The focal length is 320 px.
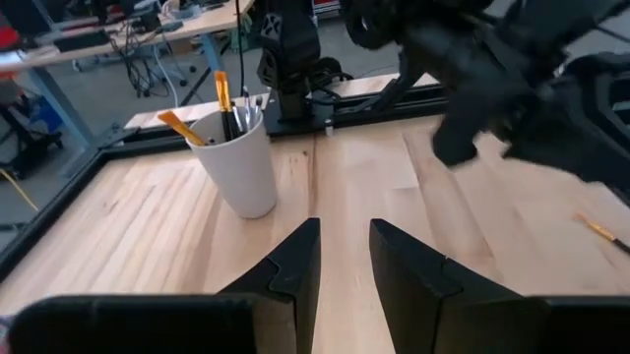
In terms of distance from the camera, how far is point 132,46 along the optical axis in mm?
1671

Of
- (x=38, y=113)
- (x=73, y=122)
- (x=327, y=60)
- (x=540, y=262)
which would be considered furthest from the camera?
(x=38, y=113)

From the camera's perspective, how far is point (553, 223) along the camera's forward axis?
0.325 meters

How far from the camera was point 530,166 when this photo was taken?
392 millimetres

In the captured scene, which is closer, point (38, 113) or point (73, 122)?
point (73, 122)

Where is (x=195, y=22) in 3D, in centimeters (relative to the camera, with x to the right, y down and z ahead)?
(-68.0, -87.9, 176.0)

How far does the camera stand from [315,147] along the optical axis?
50.0 cm

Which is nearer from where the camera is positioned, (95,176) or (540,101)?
(540,101)

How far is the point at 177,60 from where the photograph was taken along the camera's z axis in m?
3.641

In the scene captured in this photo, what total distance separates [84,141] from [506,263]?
116.00 inches

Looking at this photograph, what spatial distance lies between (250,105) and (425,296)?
330 mm

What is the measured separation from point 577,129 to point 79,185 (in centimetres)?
64.5

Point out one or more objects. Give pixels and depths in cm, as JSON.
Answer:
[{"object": "cup", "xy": [241, 161], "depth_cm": 33.9}]

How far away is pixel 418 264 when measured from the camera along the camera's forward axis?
0.235 feet

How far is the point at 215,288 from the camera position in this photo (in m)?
0.333

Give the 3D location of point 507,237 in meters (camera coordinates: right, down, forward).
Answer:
(0.193, 0.059, 0.322)

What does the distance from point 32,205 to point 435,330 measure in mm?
2706

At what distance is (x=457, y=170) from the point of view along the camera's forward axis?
1.346 feet
